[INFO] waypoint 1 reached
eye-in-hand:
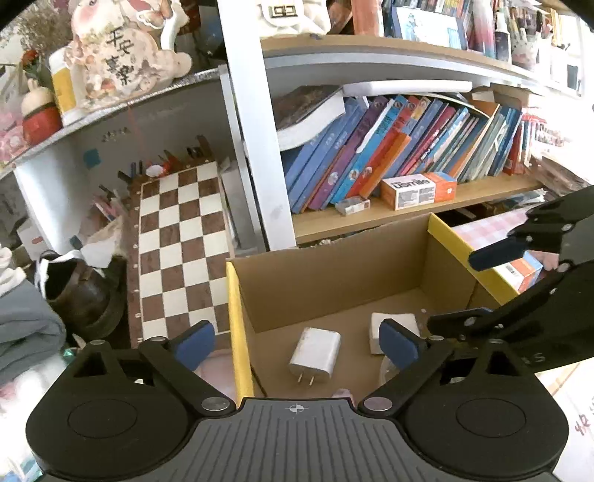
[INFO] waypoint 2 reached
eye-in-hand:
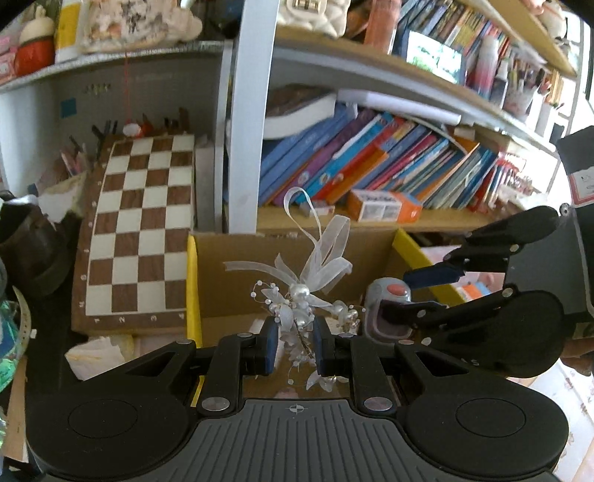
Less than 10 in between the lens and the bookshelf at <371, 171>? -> no
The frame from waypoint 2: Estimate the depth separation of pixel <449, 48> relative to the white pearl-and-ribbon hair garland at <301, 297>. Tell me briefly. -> 7.8 in behind.
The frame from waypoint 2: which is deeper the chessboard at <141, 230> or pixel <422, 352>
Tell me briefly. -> The chessboard at <141, 230>.
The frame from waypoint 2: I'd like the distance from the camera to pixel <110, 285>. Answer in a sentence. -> That's 9.8 in.
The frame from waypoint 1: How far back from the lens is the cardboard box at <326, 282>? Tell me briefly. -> Around 12.5 in.
